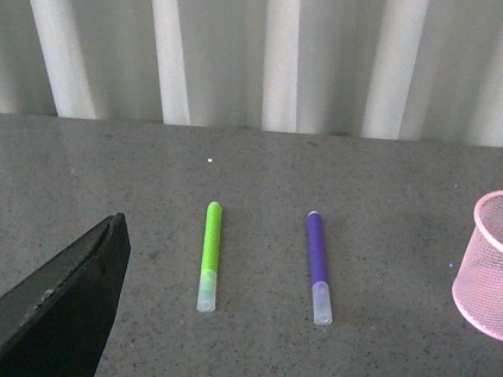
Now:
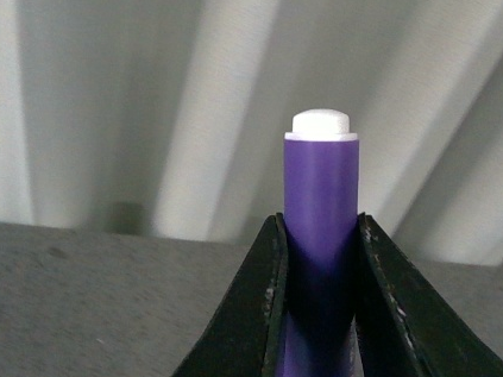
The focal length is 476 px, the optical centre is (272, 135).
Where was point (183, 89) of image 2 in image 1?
[381, 35]
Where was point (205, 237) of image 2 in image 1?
[397, 136]
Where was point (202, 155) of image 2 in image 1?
[394, 74]
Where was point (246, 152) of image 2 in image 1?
[421, 70]
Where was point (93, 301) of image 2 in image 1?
[339, 164]
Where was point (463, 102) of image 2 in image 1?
out of view
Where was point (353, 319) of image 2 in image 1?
on the gripper
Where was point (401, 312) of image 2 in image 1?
on the gripper
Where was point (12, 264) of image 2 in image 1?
[291, 148]
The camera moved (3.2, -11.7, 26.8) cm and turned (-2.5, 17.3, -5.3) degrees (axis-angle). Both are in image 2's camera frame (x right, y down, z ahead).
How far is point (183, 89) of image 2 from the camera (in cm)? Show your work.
Match in image 1: (381, 35)
Lens distortion: small
Without the rotation = (381, 35) rotated by (2.5, -17.3, 5.3) degrees = (245, 20)
Disparity in y = 20 - 89 = -69 px
Pixels from centre = 20 - 135 = -115 px
Depth = (focal length * move down - pixels from centre * move ahead) / disparity = (476 * (-11.7) - (-115) * 26.8) / (-69) = (-5569.2 - (-3082)) / (-69) = -2487.2 / (-69) = 36.0 cm
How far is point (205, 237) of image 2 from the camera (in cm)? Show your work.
Match in image 1: (397, 136)
Lens distortion: small
Without the rotation = (397, 136) rotated by (2.5, -17.3, 5.3) degrees = (251, 120)
Disparity in y = 120 - 237 = -117 px
Pixels from centre = 120 - 135 = -15 px
Depth = (focal length * move down - pixels from centre * move ahead) / disparity = (476 * (-11.7) - (-15) * 26.8) / (-117) = (-5569.2 - (-402)) / (-117) = -5167.2 / (-117) = 44.2 cm
